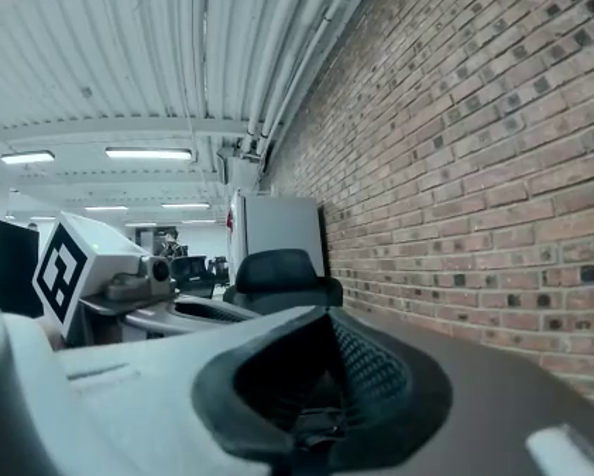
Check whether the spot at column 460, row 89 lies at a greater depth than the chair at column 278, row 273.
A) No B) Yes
A)
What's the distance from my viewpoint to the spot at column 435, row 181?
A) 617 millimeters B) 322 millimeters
A)
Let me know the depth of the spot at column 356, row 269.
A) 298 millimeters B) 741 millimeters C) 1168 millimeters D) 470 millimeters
C)
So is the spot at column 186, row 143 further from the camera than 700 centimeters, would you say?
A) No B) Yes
A)
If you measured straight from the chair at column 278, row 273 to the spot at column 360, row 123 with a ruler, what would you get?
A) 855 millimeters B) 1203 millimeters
A)
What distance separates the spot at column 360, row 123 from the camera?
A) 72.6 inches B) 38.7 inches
B)
